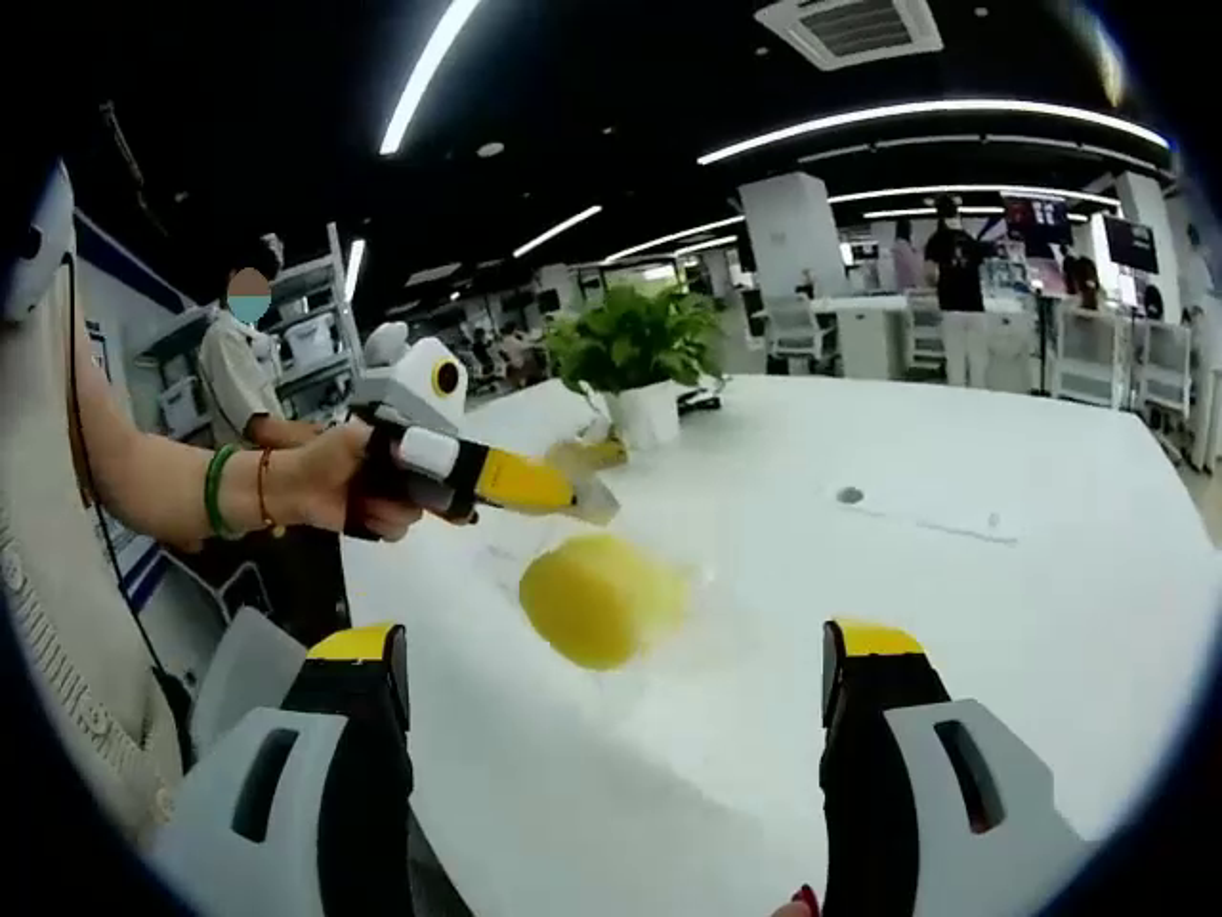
If a lidar swept both from the same distance, which of the plant or the flatter yellow block at (596, 597) would it hit with fewer beams? the flatter yellow block
In a depth map where nearer surfaces are rendered brighter, which of the plant or the flatter yellow block at (596, 597) would appear brighter? the flatter yellow block
Would a student be correct in claiming the camera is closer to the plant than to the flatter yellow block at (596, 597)? no
If y grows downward from the top of the photo, does the flatter yellow block at (596, 597) have a smaller y than the plant? no
